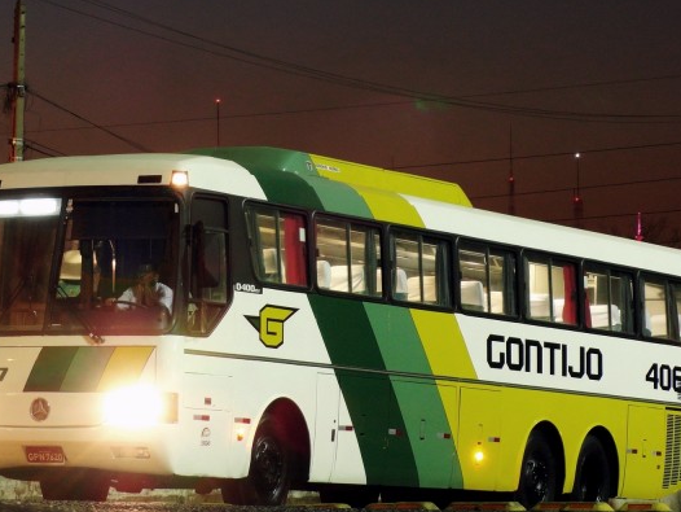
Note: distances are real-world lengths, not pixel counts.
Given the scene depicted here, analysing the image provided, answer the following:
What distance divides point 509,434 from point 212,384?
6345 millimetres

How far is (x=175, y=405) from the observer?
56.3 ft

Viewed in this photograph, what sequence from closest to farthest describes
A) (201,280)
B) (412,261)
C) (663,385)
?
(201,280) < (412,261) < (663,385)

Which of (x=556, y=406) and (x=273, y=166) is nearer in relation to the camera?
(x=273, y=166)

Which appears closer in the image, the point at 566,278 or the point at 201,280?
the point at 201,280

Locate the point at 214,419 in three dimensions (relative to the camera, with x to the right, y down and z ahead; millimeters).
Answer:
(-1192, 1540, 17668)

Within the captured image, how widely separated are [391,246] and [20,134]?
19.9 meters

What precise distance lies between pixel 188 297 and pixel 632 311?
32.7 feet

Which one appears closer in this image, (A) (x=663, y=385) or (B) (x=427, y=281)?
(B) (x=427, y=281)

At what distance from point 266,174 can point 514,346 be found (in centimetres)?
531

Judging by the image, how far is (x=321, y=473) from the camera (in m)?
19.3

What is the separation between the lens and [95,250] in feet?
57.9

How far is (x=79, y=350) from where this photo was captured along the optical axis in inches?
684

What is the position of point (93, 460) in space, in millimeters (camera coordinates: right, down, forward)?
(-2273, 1885, 17234)

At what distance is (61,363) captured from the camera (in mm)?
17428

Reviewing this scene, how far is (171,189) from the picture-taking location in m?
17.7

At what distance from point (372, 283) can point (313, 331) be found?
1.43 meters

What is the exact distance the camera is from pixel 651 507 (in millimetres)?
23742

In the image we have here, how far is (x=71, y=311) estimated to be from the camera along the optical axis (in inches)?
690

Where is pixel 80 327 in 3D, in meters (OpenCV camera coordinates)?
(-2.42, 0.66, 17.41)

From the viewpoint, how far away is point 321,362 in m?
19.4

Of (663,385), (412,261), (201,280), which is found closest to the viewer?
(201,280)

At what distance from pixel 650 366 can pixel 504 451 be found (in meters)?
3.94
